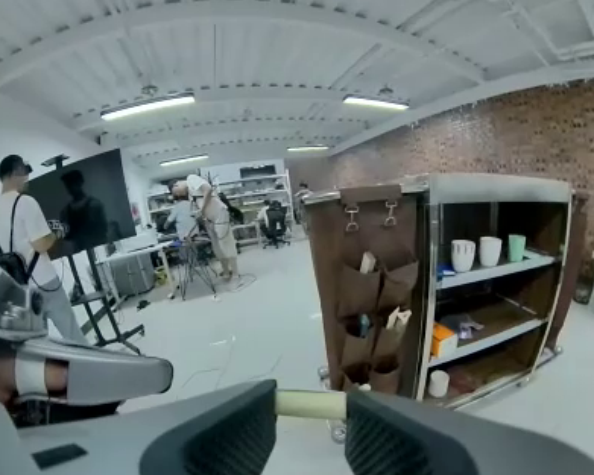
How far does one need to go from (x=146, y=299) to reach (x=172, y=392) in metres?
2.343

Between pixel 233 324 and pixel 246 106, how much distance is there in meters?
3.669

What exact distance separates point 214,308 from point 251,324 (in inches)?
27.04

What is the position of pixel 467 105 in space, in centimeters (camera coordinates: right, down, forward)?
(248.8, -209.5, 277.6)

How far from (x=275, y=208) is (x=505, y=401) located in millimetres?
4509

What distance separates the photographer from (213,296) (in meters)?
2.812

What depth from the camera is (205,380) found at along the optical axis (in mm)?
1285

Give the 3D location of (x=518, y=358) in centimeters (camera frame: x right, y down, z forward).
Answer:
(112.9, 57.3, 75.4)

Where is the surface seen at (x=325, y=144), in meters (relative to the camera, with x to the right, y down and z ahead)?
(0.652, -2.179, 5.253)

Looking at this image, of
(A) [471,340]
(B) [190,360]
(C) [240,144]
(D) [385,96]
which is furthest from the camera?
(C) [240,144]

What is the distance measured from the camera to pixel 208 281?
3245 mm

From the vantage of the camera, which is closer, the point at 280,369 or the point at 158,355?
the point at 280,369

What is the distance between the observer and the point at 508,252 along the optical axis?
662 mm

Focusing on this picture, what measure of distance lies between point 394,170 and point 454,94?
73.12 inches

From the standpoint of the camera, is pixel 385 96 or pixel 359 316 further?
pixel 385 96

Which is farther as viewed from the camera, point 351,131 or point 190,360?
point 351,131

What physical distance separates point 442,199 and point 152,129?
16.641 feet

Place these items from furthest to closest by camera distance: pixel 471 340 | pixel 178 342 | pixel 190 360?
pixel 178 342 → pixel 190 360 → pixel 471 340

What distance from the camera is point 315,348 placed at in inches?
58.66

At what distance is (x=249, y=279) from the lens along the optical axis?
10.656ft

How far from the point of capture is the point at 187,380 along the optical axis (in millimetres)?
1294

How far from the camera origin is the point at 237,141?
16.130 ft

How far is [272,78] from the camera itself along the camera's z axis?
10.072ft
